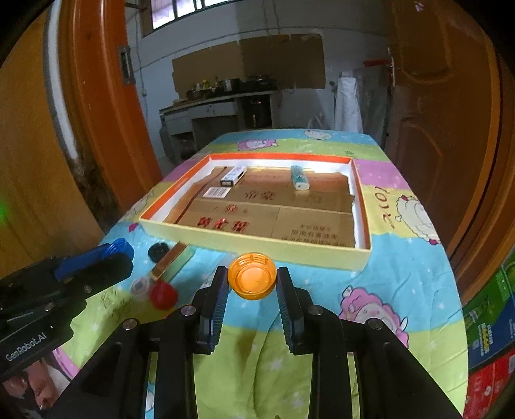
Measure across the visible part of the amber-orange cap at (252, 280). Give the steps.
Physical size ≈ 3.0 cm
Edge pixels: (252, 252), (252, 300)
Size in pixels = 300 - 252 = 48 px
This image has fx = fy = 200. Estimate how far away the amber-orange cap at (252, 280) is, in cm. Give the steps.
Depth = focal length × physical size / size in pixels = 200 × 3.0 / 48 = 12.5 cm
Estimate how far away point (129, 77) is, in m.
0.28
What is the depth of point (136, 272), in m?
0.22
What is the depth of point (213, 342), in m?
0.07
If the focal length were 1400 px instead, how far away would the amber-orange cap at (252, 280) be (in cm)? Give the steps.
Depth = focal length × physical size / size in pixels = 1400 × 3.0 / 48 = 87.5 cm
